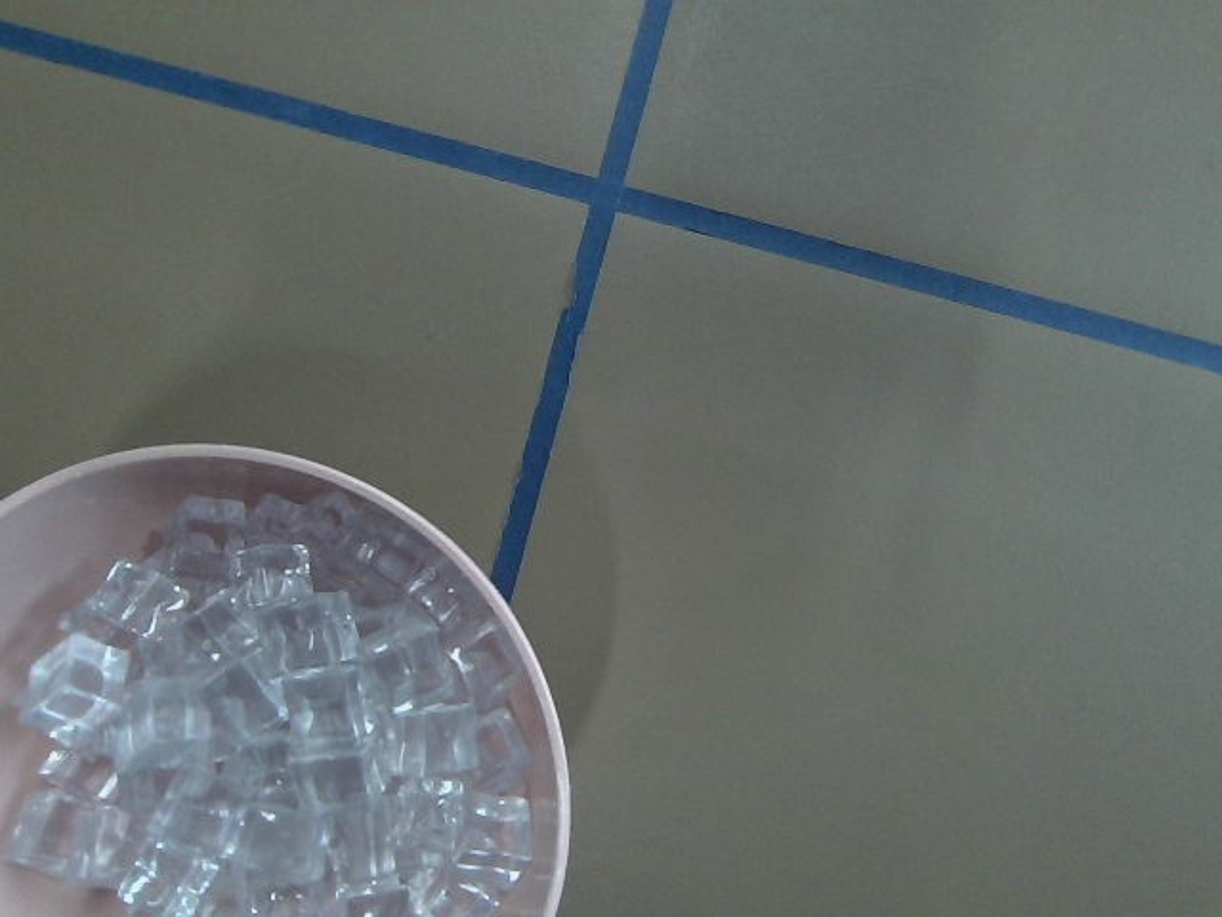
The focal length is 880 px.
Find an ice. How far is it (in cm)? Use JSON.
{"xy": [73, 692], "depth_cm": 26.5}
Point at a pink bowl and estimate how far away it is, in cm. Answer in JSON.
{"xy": [90, 514], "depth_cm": 26.8}
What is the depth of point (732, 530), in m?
0.336
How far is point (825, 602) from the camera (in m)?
0.337
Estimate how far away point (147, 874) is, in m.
0.280
